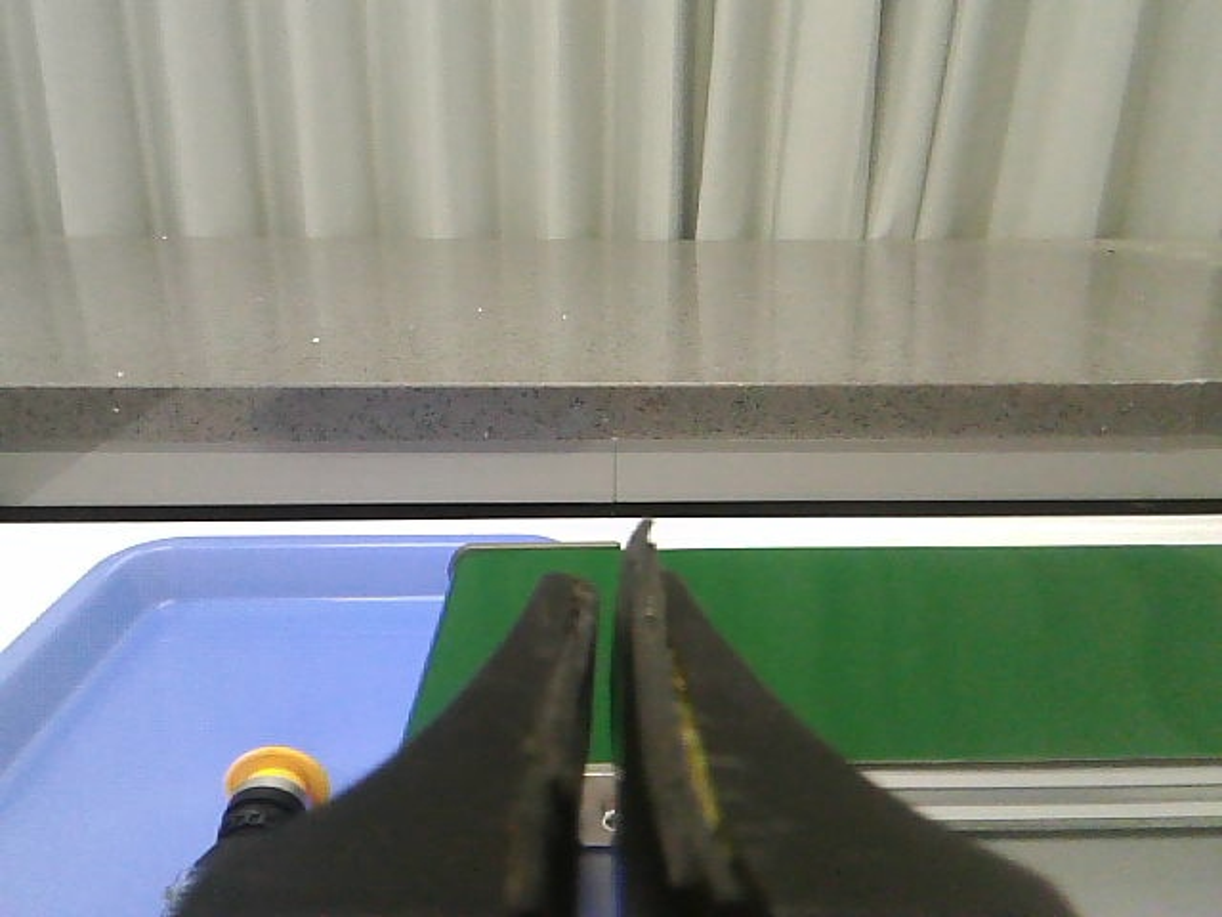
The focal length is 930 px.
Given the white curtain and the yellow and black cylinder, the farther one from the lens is the white curtain.
